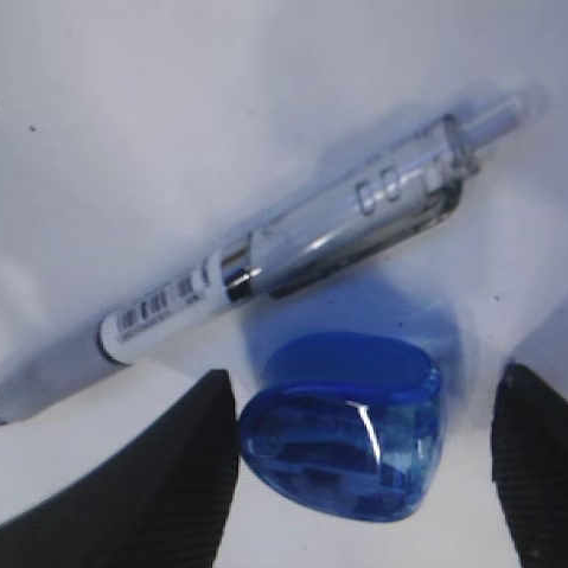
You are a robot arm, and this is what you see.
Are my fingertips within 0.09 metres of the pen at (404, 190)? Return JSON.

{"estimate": true}

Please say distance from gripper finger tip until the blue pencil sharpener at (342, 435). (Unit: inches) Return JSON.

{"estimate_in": 0.5}

